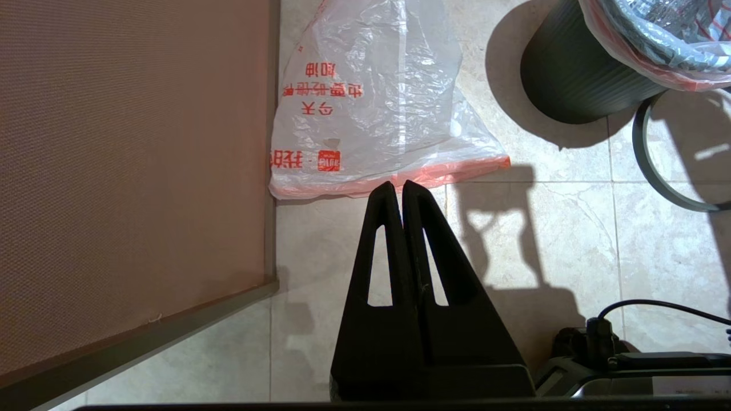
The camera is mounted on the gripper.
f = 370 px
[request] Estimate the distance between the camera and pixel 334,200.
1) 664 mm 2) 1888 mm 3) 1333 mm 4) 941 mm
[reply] 1
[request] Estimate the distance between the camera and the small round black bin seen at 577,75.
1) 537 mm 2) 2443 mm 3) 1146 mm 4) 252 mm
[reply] 1
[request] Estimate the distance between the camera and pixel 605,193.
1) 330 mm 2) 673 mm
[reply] 2
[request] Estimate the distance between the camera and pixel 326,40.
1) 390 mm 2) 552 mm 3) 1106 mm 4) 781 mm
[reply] 2
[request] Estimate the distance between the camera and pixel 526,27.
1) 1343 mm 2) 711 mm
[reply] 2
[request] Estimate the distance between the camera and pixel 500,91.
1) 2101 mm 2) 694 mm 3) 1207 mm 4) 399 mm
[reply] 2
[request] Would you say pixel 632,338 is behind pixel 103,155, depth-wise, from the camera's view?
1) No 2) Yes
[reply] 2
